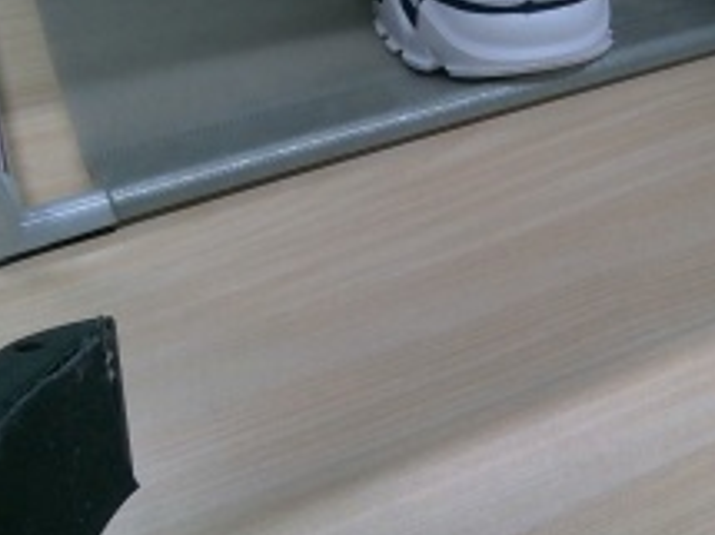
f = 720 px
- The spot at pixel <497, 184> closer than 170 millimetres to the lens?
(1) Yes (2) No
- 2
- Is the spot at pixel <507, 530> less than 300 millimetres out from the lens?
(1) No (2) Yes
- 2
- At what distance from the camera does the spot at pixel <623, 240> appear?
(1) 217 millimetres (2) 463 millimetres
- 1
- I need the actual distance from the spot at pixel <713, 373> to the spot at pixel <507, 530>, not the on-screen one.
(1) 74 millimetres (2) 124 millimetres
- 1
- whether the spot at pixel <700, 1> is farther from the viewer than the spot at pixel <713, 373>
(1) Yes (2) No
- 1
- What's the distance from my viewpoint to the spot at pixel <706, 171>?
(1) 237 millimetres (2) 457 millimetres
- 1
